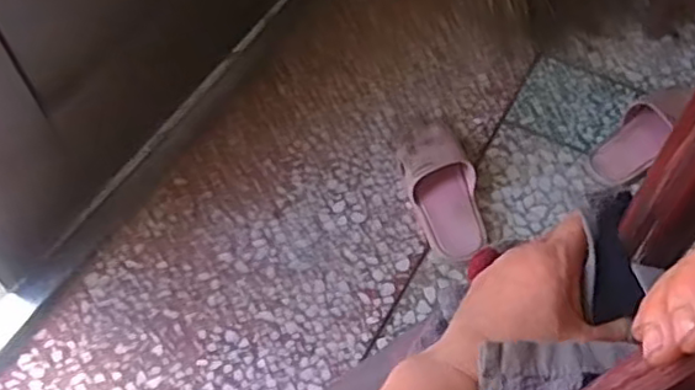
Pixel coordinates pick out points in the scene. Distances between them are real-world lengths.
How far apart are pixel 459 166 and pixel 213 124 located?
13.28 inches

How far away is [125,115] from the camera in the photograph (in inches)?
40.22

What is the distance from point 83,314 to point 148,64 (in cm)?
34.6

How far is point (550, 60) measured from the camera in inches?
42.84

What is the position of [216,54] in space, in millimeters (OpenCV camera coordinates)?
(-182, -202, 1127)

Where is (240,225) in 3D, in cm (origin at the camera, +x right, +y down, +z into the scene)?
(-12.6, 3.8, 95.0)

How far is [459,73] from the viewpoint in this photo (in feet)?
3.52

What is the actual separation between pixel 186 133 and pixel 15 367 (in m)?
0.35

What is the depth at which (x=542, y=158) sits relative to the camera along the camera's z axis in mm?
992

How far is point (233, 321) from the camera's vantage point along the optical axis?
34.47 inches

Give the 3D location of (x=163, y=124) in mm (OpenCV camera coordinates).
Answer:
(-239, -93, 1054)

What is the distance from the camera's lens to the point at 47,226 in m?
0.91

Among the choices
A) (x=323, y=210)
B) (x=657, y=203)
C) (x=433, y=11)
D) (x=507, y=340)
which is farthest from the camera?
(x=433, y=11)

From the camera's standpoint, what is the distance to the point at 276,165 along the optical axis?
1.00 m

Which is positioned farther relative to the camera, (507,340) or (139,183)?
(139,183)

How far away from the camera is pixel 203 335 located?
871 mm

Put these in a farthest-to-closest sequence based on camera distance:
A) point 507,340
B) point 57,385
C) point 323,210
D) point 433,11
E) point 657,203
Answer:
point 433,11, point 323,210, point 57,385, point 507,340, point 657,203

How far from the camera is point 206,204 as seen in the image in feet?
3.17

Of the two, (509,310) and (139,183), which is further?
(139,183)

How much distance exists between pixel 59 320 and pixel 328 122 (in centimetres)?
40.4

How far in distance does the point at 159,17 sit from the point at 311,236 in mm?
380

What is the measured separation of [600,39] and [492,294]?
0.86 metres

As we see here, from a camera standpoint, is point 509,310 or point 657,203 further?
point 509,310
